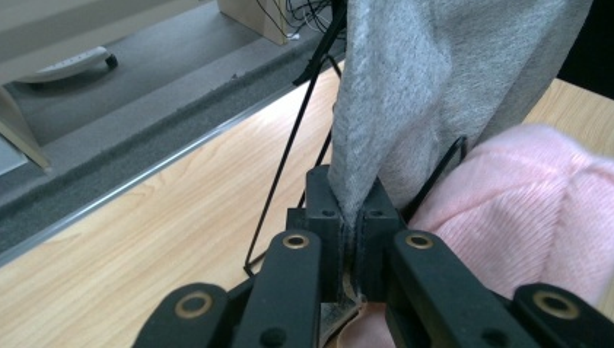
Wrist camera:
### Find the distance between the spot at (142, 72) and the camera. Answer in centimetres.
Depth: 149.9 cm.

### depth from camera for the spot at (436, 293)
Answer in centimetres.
The camera is 5.6 cm from the spot at (436, 293).

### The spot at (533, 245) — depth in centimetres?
Approximately 10.1 cm.

